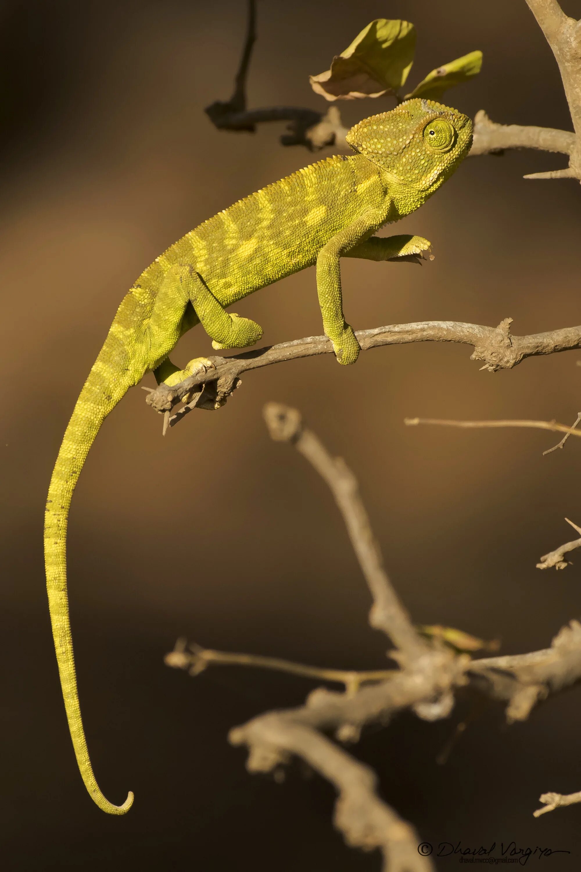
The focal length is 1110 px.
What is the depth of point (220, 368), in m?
0.63
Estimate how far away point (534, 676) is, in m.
0.45
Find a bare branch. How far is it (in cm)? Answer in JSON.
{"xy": [354, 525], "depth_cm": 40.8}
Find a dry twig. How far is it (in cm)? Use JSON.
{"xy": [274, 663], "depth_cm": 42.9}
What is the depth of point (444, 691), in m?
0.42
